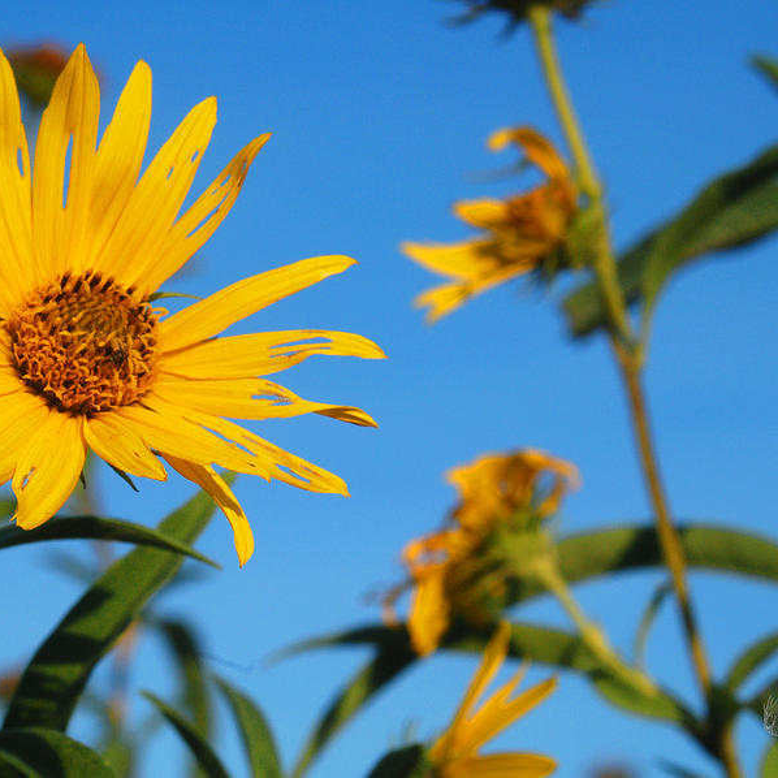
Relative to the camera, the yellow petal seen at (x=1, y=158) sits at a depth of two hundred fourteen millimetres.
Depth-wise, of the green leaf seen at (x=44, y=532) and the flower disc florets seen at (x=85, y=344), the nearer is the green leaf.
Measured in 3D, the distance from the flower disc florets seen at (x=85, y=344) to the green leaf seen at (x=44, y=532) is thirty-nine millimetres.
